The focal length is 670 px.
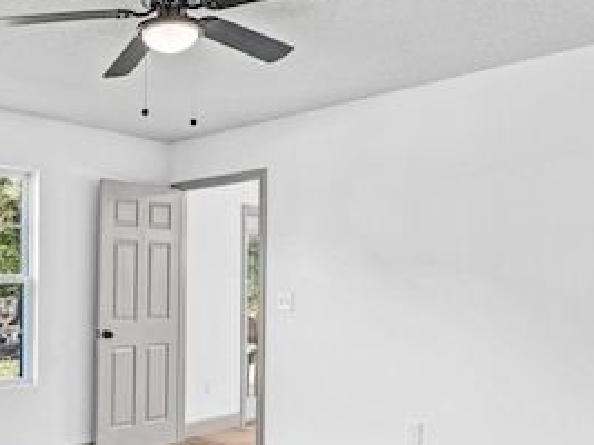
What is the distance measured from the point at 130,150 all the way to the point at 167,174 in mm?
488

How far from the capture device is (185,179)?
5775mm

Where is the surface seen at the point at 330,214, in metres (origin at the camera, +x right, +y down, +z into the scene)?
(0.19, -0.04, 4.93)

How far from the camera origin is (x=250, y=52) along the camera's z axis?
301 centimetres

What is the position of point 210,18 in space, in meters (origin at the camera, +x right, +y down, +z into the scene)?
(-0.36, -0.80, 2.75)

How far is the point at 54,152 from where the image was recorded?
4.82m

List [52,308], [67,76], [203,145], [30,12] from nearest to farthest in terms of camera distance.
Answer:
[30,12], [67,76], [52,308], [203,145]

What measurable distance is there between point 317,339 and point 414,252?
91cm

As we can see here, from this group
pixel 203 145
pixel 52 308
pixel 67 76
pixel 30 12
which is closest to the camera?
pixel 30 12

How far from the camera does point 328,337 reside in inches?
190

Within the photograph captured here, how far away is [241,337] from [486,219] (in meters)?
2.89

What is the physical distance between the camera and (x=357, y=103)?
4889 millimetres

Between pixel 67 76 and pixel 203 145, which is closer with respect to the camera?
pixel 67 76

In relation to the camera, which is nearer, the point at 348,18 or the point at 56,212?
the point at 348,18

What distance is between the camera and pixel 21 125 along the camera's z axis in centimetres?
460

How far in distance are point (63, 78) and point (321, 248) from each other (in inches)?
83.4

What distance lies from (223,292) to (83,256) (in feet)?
5.51

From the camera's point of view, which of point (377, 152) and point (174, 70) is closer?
point (174, 70)

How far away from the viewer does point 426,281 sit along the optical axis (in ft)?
14.7

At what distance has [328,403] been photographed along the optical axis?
477 cm

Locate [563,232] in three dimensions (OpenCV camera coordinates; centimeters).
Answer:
(138, 8, 409)

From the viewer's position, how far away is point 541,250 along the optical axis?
13.6 feet

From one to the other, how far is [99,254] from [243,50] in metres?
2.54
